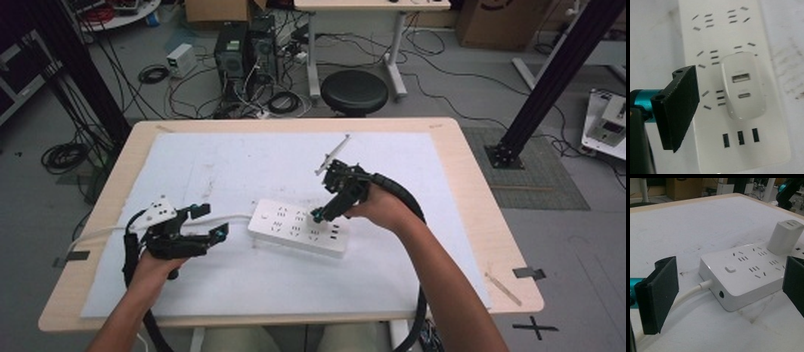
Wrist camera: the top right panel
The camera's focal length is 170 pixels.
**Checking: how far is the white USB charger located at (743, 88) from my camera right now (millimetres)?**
about 164 millimetres

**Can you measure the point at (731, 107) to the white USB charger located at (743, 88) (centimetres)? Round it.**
about 2 centimetres

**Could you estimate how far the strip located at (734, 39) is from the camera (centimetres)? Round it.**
about 17 centimetres

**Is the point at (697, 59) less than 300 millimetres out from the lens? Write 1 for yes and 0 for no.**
1

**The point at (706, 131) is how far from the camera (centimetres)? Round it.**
about 16 centimetres

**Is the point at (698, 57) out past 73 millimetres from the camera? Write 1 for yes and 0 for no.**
1

